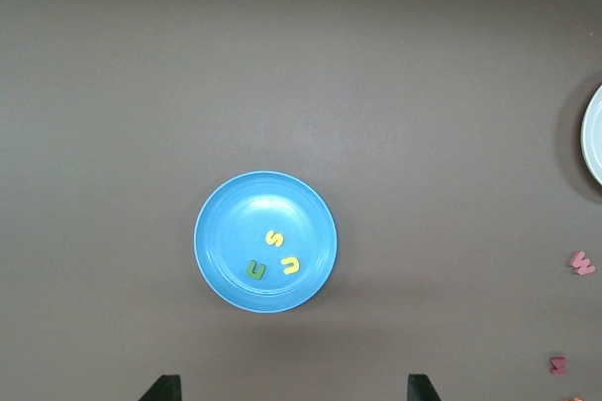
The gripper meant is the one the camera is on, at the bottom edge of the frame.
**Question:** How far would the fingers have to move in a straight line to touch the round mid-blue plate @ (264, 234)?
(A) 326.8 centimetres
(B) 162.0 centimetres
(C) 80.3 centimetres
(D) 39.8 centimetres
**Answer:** D

